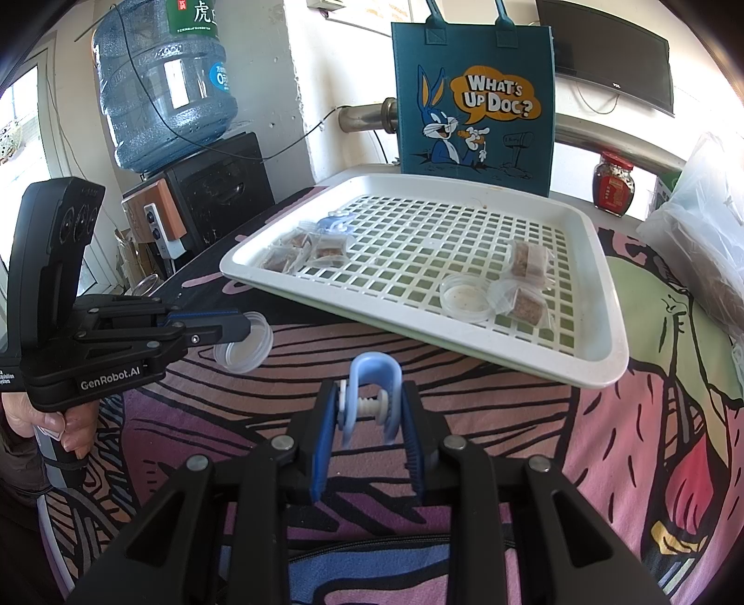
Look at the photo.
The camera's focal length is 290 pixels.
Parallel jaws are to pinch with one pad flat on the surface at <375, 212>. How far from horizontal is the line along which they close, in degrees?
90 degrees
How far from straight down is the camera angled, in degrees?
50 degrees
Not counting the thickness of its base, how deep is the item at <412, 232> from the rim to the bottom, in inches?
1.0 inches
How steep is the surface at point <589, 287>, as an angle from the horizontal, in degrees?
71 degrees
